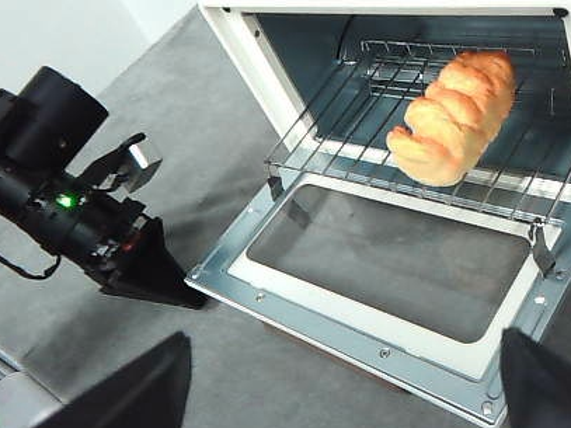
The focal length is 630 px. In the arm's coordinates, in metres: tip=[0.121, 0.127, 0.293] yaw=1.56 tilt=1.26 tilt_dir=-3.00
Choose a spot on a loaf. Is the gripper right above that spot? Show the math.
Loaf: pixel (456, 117)
Where the gripper would land: below the image
Error right in the image ≈ 0.013 m
Error up in the image ≈ 0.273 m
Image right, in the arm's axes = (cos(yaw), sin(yaw)) = (cos(1.56), sin(1.56)) = (0.011, 1.000)
Image up, in the arm's axes = (-sin(yaw), cos(yaw)) = (-1.000, 0.011)
Move = error right · image right + error up · image up = 0.013 · (0.011, 1.000) + 0.273 · (-1.000, 0.011) = (-0.273, 0.016) m
Target = tip + move = (0.121, 0.127) + (-0.273, 0.016) = (-0.152, 0.143) m
Length of the move = √((-0.273)² + 0.016²) = 0.273 m
Lined up (within 0.02 m)? 0.273 ≥ 0.02, so no
